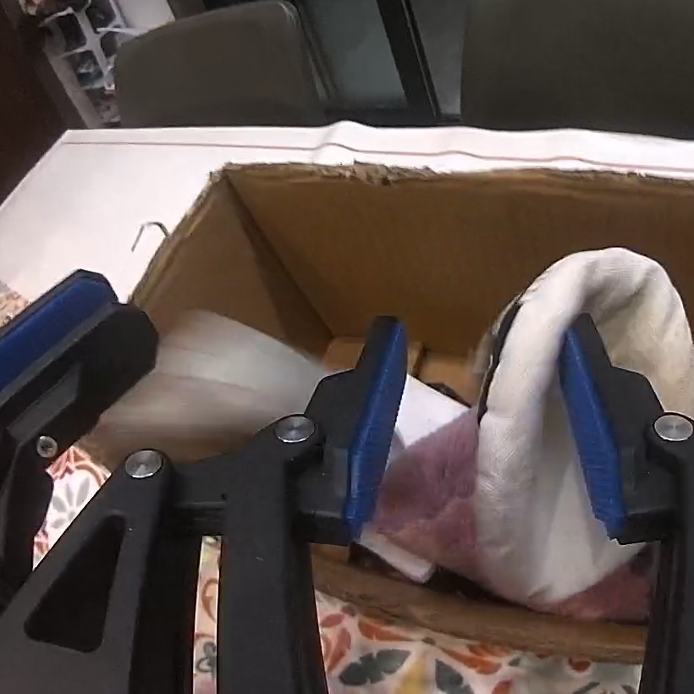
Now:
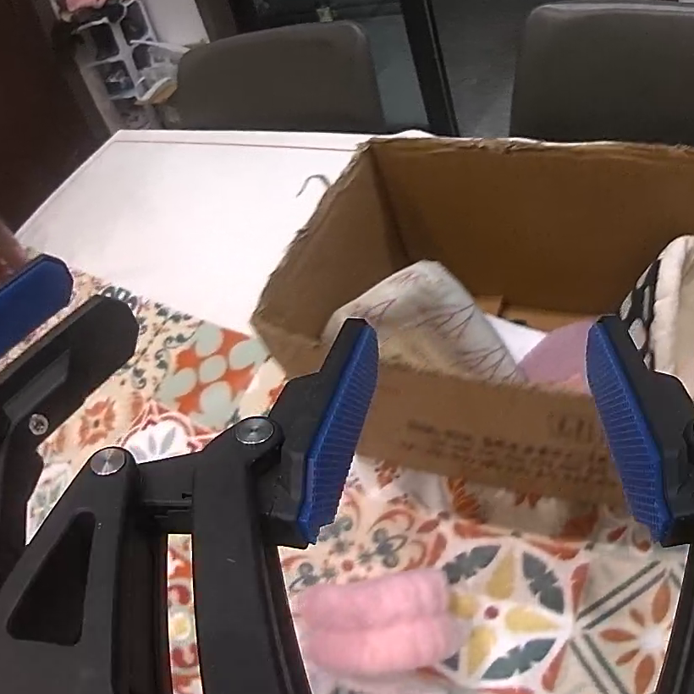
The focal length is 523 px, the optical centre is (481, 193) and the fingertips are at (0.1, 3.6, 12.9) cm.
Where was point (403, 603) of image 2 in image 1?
out of view
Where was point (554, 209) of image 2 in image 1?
[462, 250]
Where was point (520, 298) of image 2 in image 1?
[443, 345]
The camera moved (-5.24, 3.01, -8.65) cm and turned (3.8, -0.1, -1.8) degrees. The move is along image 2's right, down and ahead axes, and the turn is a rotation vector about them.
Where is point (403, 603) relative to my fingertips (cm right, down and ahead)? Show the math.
In image 1: out of view, so can't triangulate
Depth by eye ≈ 18.3 cm
Right of the camera ≈ -3.6 cm
Down from the camera ≈ 18.8 cm
From the fingertips = (right, down, depth) - fingertips = (-3.6, 18.8, 18.3) - (0.1, 3.6, 12.9) = (-3.7, 15.2, 5.4) cm
Is that point where the fingertips would close? no
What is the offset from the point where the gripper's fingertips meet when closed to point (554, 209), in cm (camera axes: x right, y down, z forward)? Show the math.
In image 1: (462, 250)
Lens distortion: small
Without the rotation = (462, 250) rotated by (-3.8, 0.1, 1.8) degrees = (460, 285)
Shift in x = 460 - 554 = -94 px
Pixels from centre = 460 - 481 = -21 px
Depth = (focal length * move right - pixels from centre * move ahead) / shift = (523 * (-5.24) - (-21) * (-8.65)) / (-94) = (-2740.52 - 181.65) / (-94) = -2922.17 / (-94) = 31.1 cm
Right of the camera = (x - centre x) * depth / focal length = (554 - 481) * 31.1 / 523 = 4.3 cm
Down from the camera = (y - centre y) * depth / focal length = (209 - 193) * 31.1 / 523 = 1.0 cm
From the fingertips = (right, down, depth) - fingertips = (4.3, 1.0, 31.1) - (0.1, 3.6, 12.9) = (4.2, -2.6, 18.2) cm
Is that point where the fingertips would close? no
